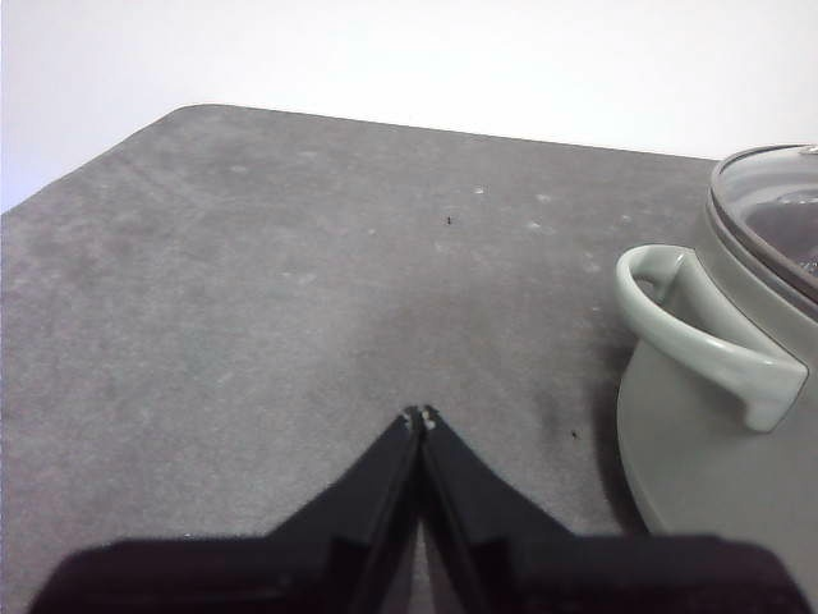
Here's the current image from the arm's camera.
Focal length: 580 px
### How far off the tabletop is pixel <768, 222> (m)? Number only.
0.117

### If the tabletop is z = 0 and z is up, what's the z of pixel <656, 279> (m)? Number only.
0.111

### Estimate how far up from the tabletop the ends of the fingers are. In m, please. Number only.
0.121

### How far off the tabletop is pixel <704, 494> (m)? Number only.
0.063

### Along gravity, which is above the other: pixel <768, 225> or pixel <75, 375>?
pixel <768, 225>

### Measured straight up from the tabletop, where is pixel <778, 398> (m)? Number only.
0.114

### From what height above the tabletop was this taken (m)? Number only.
0.216

